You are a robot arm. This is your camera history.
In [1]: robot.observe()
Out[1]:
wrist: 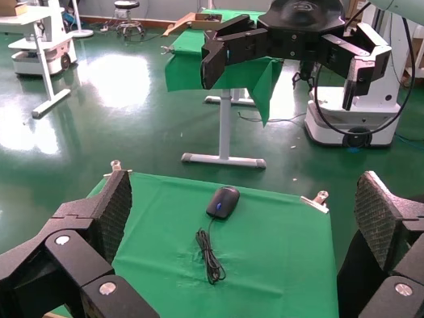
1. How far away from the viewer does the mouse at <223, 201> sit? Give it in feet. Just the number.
2.8
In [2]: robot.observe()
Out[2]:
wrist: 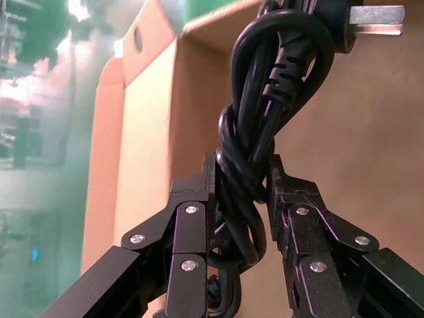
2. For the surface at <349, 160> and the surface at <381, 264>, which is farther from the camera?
surface at <349, 160>
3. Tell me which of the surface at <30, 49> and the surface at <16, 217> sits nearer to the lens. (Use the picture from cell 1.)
surface at <16, 217>
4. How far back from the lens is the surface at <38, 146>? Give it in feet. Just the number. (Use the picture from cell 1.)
8.7
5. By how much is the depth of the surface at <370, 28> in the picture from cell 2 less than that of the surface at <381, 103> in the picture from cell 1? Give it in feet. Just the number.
7.4
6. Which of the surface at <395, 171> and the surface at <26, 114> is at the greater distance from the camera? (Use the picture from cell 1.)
surface at <26, 114>
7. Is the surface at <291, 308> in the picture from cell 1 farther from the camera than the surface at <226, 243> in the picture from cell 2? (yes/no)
Yes
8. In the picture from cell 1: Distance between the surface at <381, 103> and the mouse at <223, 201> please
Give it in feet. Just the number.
6.5
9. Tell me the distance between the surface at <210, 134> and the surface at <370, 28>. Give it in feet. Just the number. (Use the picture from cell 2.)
0.5
